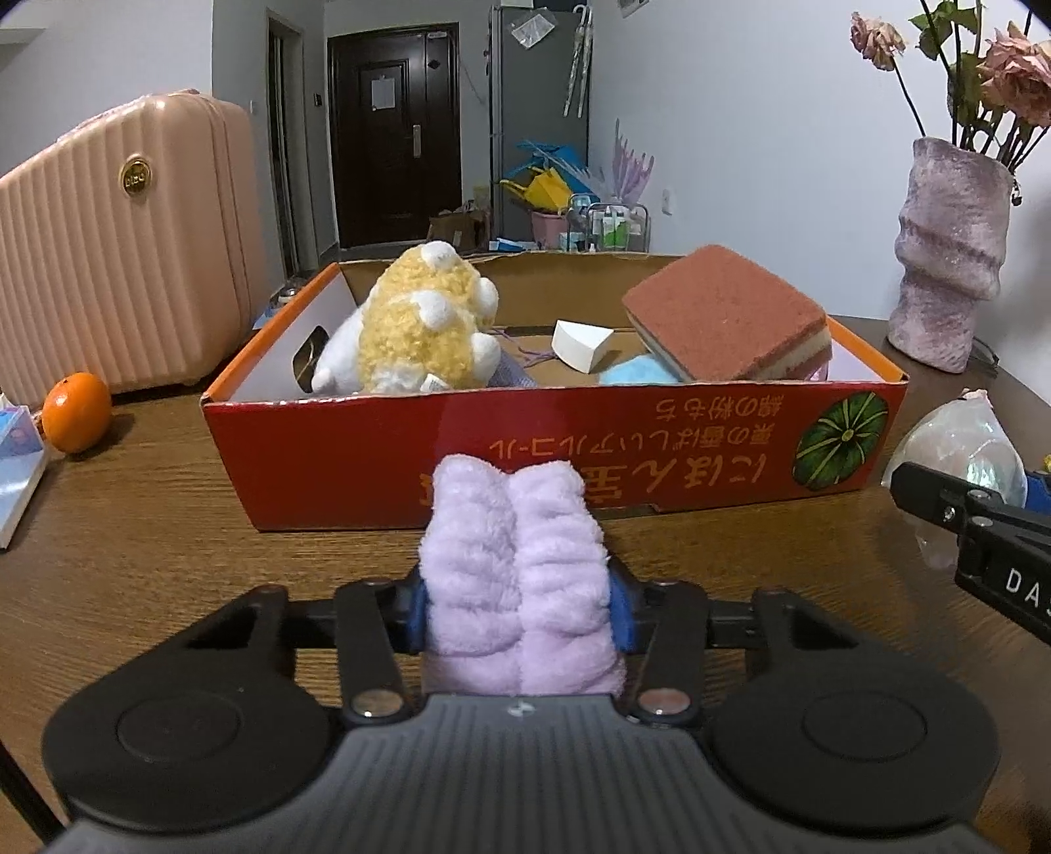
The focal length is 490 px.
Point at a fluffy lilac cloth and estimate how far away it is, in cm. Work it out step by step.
Position in the image: (512, 556)
Edge pixels: (421, 577), (607, 572)
Size in the image = sqrt((607 - 421)**2 + (577 - 572)**2) = 186 px
Physical size ~ 4.8 cm
Distance from the camera = focal length * physical size / size in the image = 490 * 4.8 / 186 = 12.6 cm
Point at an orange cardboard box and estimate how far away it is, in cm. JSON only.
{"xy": [308, 464], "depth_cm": 18.9}
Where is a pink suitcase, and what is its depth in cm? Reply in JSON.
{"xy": [133, 262], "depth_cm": 25.9}
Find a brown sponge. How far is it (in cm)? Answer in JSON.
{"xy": [716, 315], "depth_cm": 22.2}
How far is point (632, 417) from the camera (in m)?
0.188
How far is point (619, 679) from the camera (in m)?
0.117
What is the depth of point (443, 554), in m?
0.122
